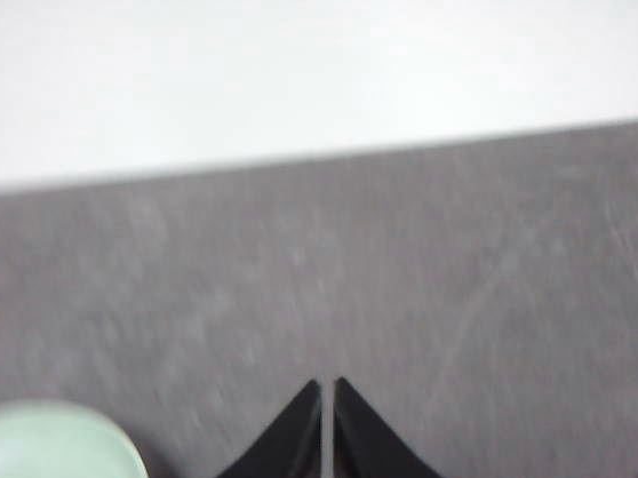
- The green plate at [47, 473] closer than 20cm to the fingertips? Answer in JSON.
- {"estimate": false}
